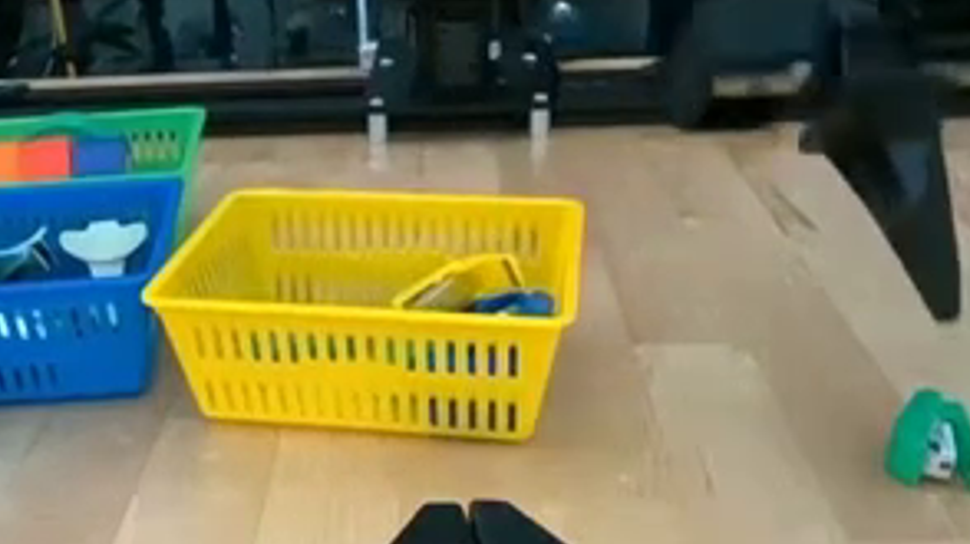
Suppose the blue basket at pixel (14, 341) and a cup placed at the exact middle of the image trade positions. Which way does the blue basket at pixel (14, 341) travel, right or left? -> right
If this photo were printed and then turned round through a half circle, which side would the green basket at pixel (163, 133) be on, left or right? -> right
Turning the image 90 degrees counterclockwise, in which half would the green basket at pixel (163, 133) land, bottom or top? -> bottom
